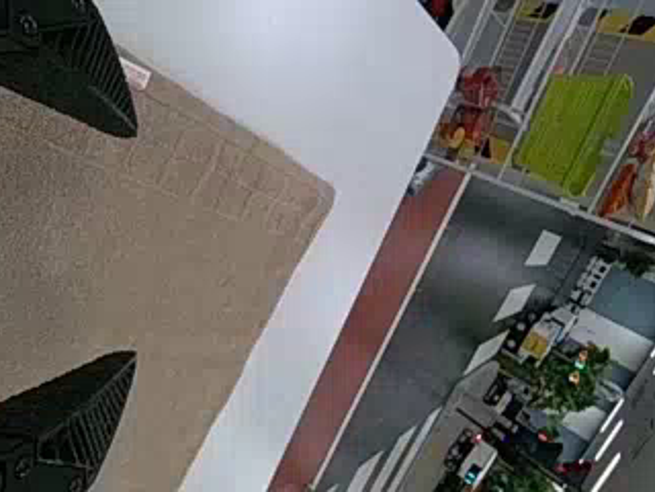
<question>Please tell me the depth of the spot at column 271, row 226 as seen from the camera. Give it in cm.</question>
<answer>Roughly 42.6 centimeters.</answer>
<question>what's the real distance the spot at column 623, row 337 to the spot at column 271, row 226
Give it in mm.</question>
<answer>Roughly 13177 millimeters.</answer>
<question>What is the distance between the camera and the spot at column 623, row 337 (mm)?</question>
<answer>Roughly 11146 millimeters.</answer>
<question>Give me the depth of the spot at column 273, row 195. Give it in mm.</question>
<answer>Roughly 409 millimeters.</answer>
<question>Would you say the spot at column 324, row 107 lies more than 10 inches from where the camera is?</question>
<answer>Yes.</answer>
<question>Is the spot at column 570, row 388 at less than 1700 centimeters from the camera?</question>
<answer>Yes.</answer>
